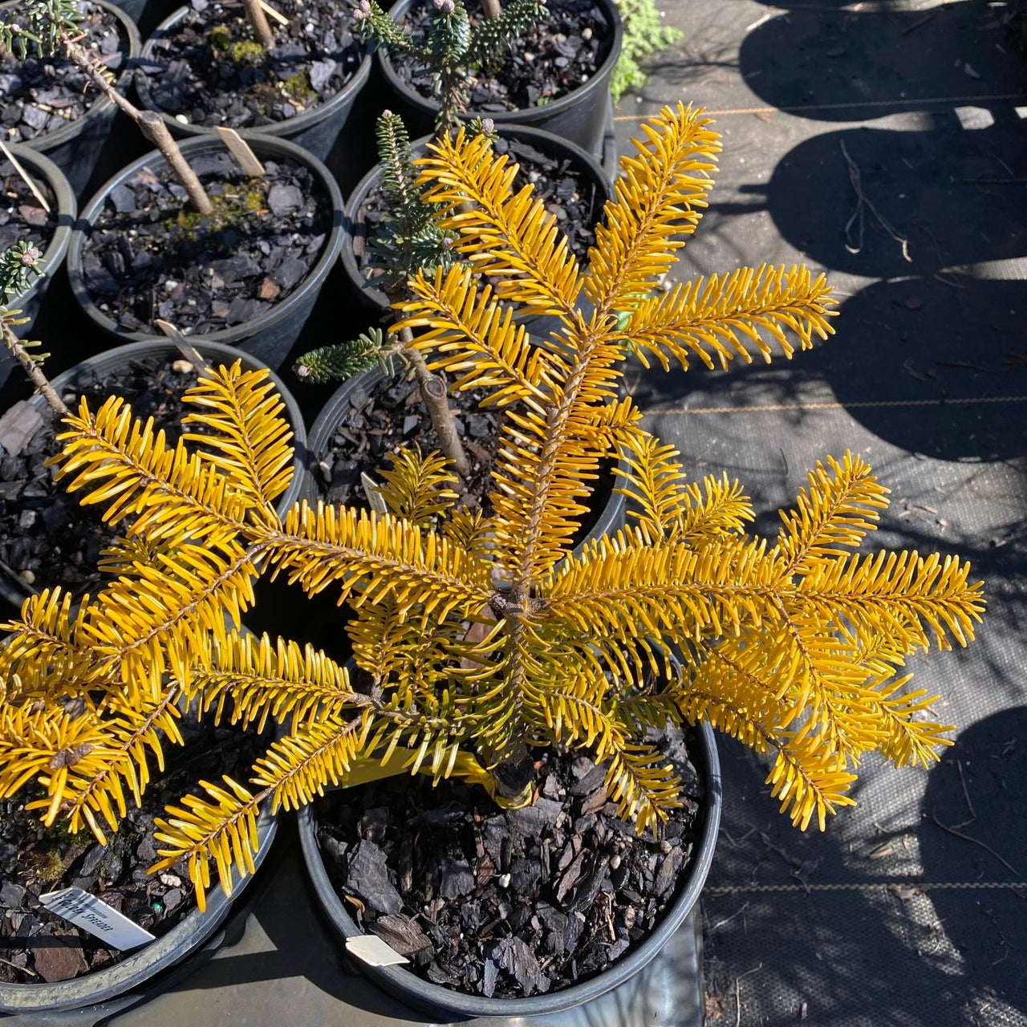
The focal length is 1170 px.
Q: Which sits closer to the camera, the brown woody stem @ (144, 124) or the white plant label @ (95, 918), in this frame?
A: The white plant label is closest.
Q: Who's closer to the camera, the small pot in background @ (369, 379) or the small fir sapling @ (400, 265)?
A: Going with the small fir sapling.
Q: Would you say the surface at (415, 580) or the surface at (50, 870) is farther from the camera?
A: The surface at (50, 870) is the more distant one.
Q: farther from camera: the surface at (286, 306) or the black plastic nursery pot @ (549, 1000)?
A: The surface at (286, 306), I'd say.
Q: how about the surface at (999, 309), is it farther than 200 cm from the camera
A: no
